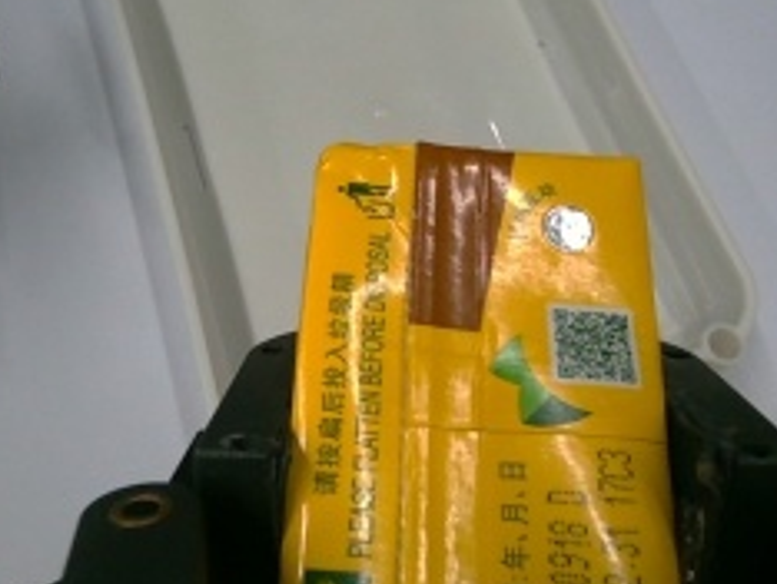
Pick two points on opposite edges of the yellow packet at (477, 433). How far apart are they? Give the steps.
Physical size ≈ 4.1 cm
Edge pixels: (295, 430), (664, 437)
Size in the image = √((664 − 295)² + (437 − 430)²) = 369 px
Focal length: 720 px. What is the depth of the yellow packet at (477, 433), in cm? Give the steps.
Depth = focal length × physical size / size in the image = 720 × 4.1 / 369 = 8.0 cm
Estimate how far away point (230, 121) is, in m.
0.330
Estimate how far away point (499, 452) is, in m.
0.078
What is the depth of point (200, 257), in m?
0.288
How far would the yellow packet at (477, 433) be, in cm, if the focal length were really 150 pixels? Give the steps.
Depth = focal length × physical size / size in the image = 150 × 4.1 / 369 = 1.7 cm
